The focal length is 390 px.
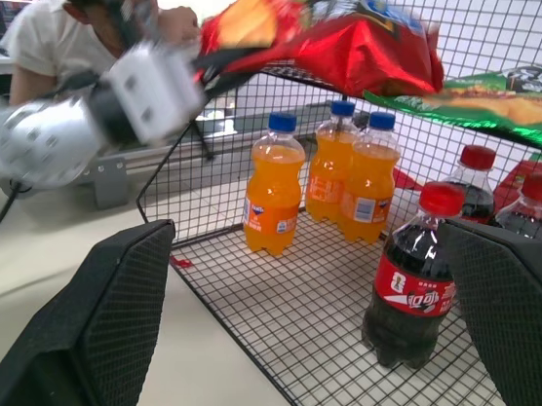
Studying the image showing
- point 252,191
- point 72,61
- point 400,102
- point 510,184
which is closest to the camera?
point 400,102

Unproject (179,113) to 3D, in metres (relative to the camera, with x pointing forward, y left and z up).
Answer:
(0.226, 0.053, 0.053)

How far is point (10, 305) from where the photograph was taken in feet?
1.112

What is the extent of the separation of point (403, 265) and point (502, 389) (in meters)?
0.211

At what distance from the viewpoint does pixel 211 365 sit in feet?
0.992

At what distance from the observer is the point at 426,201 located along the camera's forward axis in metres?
0.273

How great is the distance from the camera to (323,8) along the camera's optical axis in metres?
0.310

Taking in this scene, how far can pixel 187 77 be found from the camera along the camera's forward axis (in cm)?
23.0

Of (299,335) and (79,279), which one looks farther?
(299,335)

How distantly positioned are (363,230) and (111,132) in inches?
12.42

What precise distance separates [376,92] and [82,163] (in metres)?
0.197

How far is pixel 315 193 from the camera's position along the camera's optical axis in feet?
1.672

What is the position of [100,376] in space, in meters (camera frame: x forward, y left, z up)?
(0.061, 0.027, -0.028)

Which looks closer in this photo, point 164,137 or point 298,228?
point 164,137

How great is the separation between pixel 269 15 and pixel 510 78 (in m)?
0.192

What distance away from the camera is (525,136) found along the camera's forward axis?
191mm

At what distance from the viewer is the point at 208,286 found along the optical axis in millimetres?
386

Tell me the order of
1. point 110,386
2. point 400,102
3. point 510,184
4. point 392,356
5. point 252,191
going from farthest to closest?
point 510,184 > point 252,191 > point 392,356 > point 400,102 > point 110,386

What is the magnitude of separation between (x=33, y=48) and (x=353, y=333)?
94.2 centimetres

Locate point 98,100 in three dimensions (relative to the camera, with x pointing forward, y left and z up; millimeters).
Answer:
(241, 107, 64)

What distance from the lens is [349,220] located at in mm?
469

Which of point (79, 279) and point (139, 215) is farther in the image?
point (139, 215)

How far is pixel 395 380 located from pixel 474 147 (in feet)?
0.726
